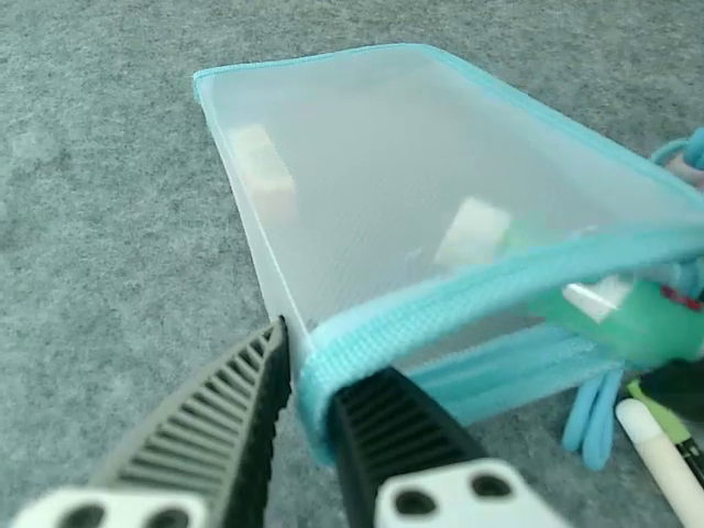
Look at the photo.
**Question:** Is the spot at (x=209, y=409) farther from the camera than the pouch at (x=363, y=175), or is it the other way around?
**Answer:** pouch at (x=363, y=175)

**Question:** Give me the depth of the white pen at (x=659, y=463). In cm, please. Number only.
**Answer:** 17.5

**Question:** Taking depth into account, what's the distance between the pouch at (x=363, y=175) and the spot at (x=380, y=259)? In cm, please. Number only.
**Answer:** 5.0

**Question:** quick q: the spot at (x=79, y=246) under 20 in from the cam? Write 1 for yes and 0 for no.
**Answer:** 1

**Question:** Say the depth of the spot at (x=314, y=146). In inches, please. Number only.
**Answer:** 8.6

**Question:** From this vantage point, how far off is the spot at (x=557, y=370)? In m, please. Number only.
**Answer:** 0.139

